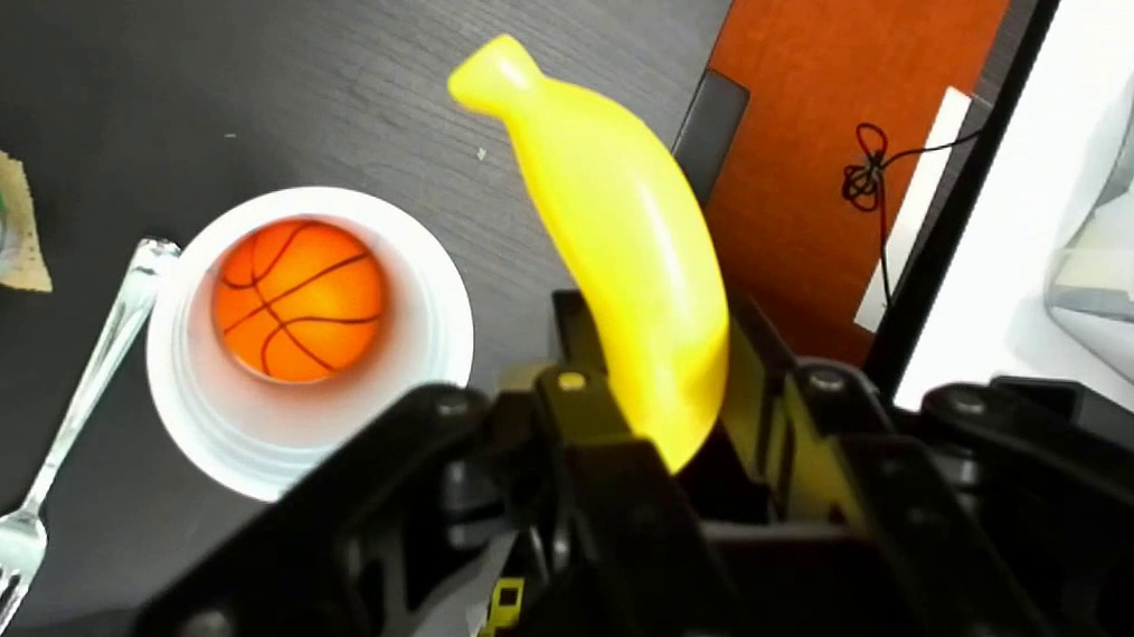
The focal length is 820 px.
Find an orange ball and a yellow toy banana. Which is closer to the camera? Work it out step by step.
Orange ball: pixel (300, 291), depth ≈ 30.3 cm
Yellow toy banana: pixel (608, 188), depth ≈ 15.5 cm
Depths: 15.5 < 30.3
Closer to the camera: yellow toy banana
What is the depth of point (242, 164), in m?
0.35
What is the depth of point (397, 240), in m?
0.27
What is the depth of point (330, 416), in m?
0.30
